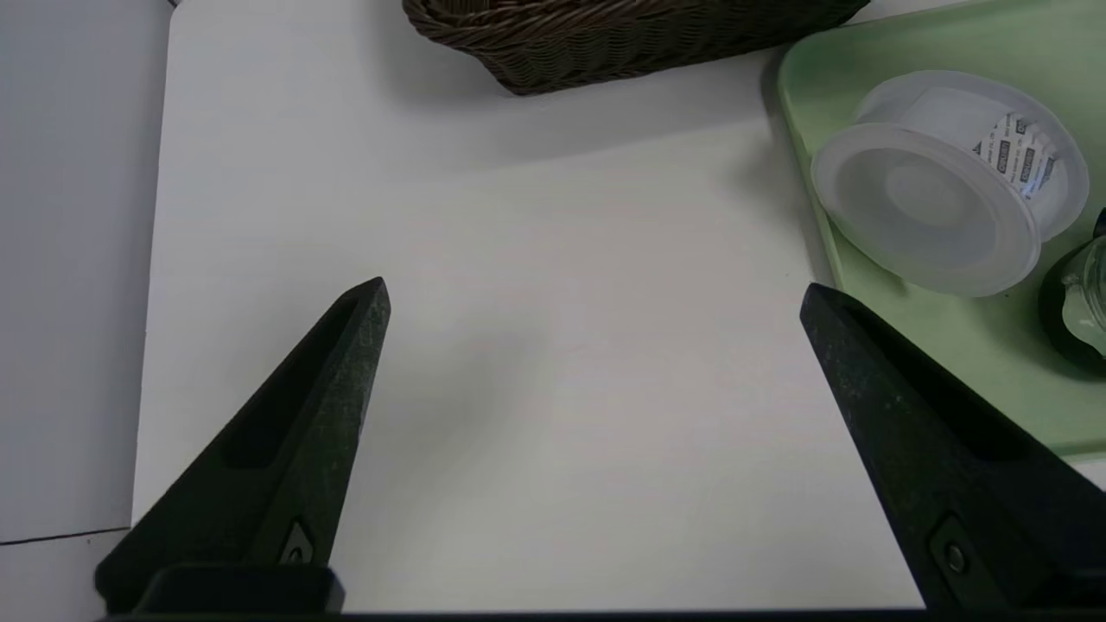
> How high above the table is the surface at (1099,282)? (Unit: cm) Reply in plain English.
Relative to the table, the height of the surface at (1099,282) is 4.9 cm.
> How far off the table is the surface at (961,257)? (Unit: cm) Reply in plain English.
Measured up from the table, the surface at (961,257) is at 5.1 cm.
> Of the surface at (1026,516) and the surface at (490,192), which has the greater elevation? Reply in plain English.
Of the surface at (1026,516) and the surface at (490,192), the surface at (1026,516) is higher.
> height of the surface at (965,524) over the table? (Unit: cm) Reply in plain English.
Measured up from the table, the surface at (965,524) is at 22.7 cm.
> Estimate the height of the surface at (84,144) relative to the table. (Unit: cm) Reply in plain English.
The surface at (84,144) is 4.6 cm above the table.
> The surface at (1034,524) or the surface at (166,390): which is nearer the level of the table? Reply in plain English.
Of the surface at (1034,524) and the surface at (166,390), the surface at (166,390) is lower.
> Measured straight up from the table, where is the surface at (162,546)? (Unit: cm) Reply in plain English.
The surface at (162,546) is 25.2 cm above the table.
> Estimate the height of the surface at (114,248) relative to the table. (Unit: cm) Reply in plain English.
Measured up from the table, the surface at (114,248) is at 1.6 cm.
